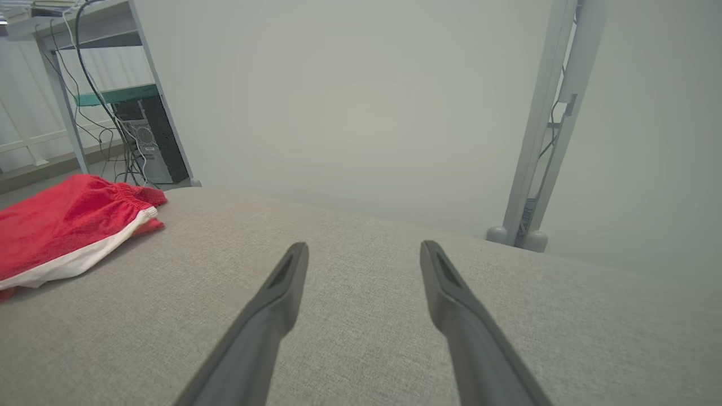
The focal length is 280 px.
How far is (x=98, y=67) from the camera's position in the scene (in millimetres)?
2109

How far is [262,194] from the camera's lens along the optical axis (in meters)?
0.863

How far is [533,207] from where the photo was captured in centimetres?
55.9

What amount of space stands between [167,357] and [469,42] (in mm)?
586

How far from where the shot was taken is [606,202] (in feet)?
1.612

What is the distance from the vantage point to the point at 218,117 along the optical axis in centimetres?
78.2

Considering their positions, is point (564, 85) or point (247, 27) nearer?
point (564, 85)

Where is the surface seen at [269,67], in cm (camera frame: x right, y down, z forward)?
(-20.9, -36.6, 64.1)

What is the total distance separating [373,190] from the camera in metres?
0.686

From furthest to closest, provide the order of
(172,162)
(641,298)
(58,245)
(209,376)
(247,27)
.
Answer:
(172,162), (247,27), (58,245), (641,298), (209,376)

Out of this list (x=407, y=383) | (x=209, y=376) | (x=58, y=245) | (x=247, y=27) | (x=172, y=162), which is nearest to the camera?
(x=209, y=376)

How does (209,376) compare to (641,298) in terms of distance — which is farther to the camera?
(641,298)

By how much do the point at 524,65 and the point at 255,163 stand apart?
0.686 m

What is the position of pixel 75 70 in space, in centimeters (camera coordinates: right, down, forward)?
(-199.5, -109.5, 185.0)

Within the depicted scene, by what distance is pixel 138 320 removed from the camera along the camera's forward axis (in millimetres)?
239

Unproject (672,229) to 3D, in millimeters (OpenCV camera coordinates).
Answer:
(546, 6, 459)

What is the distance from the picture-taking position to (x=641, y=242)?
49.3 cm

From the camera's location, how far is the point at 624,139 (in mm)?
437

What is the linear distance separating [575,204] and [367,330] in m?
0.518

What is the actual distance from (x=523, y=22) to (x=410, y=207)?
391 mm

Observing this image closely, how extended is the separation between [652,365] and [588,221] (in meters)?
0.423

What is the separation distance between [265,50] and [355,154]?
1.012 feet

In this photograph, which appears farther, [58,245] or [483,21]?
[483,21]
